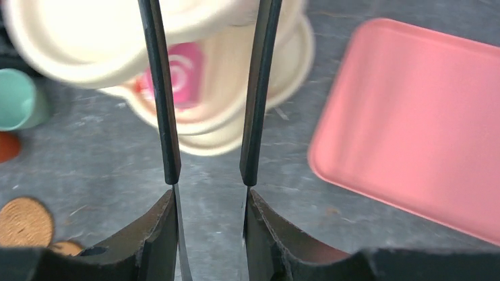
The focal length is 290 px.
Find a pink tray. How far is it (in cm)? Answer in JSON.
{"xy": [406, 146], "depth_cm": 36.4}
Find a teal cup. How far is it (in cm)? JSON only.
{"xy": [11, 106], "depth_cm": 44.7}
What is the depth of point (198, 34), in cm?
16.8
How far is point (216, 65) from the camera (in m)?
0.268
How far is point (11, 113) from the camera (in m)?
0.445
